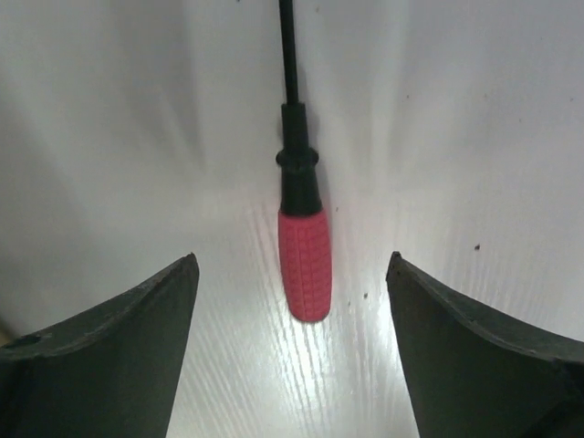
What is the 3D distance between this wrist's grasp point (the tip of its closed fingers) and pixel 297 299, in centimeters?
2.8

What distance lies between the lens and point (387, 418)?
25.3cm

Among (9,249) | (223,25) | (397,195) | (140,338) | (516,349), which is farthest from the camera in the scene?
(9,249)

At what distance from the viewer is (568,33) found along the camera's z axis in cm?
12.9

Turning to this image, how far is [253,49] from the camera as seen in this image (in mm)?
136

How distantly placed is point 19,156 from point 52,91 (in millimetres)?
34

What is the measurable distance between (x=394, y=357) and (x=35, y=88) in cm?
21.2

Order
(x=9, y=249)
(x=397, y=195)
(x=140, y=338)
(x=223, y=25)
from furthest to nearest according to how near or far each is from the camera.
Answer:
(x=9, y=249)
(x=397, y=195)
(x=223, y=25)
(x=140, y=338)

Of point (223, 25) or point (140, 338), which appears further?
point (223, 25)

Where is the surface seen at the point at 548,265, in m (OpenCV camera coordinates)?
(0.121, 0.022, 0.182)

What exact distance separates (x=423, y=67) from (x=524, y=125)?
0.046 meters

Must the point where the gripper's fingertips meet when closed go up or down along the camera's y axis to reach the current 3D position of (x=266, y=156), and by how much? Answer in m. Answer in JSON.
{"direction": "up", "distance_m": 0.042}

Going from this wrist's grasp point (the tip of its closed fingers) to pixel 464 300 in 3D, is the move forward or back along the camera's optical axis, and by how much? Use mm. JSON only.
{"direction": "back", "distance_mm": 52}

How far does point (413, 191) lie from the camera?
163mm

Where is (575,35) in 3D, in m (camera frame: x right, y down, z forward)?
(0.095, -0.062, 0.130)

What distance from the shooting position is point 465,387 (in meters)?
0.081

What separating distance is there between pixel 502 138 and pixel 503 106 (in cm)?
1.3

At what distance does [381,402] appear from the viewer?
244 mm

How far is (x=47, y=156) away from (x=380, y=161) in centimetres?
13.4

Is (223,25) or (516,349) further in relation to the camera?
(223,25)

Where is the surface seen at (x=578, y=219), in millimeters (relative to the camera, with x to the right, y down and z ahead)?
(125, 0, 168)

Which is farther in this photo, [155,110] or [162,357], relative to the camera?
[155,110]

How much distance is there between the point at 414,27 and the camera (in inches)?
5.11

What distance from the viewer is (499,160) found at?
0.154 m

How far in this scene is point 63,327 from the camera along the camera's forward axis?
8.4 centimetres

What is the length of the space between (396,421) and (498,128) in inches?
7.78

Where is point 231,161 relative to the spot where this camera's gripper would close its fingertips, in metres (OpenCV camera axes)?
(-0.024, -0.040, 0.009)
